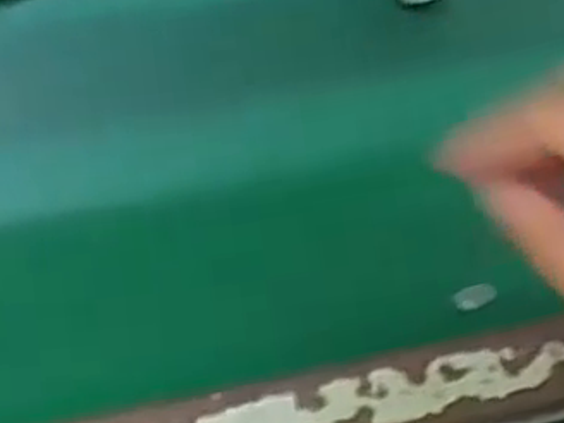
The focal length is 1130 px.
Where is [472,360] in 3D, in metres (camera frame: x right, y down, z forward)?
(0.072, 0.056, 0.422)

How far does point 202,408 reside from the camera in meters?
0.412

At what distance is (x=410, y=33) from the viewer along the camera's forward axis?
1.900ft

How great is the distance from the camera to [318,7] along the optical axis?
590 mm

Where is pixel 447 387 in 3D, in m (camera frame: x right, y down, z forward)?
(0.062, 0.066, 0.416)

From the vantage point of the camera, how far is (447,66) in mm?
573

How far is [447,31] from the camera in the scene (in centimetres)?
57.5

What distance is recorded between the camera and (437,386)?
416 mm

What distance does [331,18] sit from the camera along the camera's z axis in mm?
587

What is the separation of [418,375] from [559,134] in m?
0.154

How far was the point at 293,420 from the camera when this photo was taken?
407 millimetres

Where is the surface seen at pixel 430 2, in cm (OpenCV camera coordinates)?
(7.6, -10.7, 57.4)

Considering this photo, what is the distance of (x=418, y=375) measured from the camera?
0.419 metres
